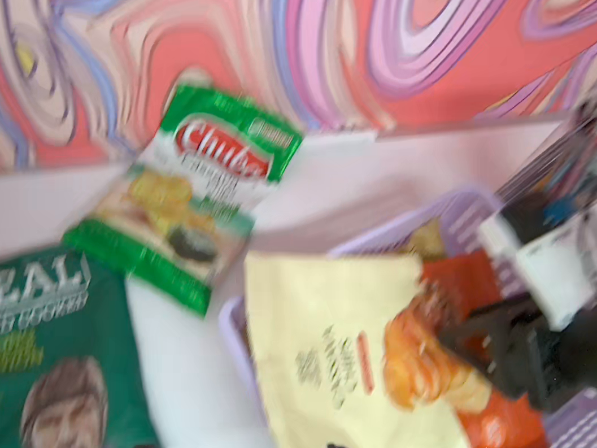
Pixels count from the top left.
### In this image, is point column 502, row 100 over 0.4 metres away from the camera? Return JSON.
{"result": true}

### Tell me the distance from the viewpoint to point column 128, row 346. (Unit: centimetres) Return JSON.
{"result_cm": 35.8}

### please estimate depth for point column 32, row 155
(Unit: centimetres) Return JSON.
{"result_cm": 46.8}

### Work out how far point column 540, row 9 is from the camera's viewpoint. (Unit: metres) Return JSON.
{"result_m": 0.573}

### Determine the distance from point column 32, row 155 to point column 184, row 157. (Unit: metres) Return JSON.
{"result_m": 0.205}

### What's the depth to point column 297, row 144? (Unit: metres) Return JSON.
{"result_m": 0.531}

